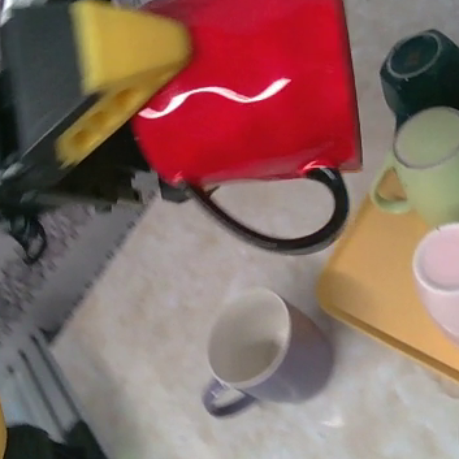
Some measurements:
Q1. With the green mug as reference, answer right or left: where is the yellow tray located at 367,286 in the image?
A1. left

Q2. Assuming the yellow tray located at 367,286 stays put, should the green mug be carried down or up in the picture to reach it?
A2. down

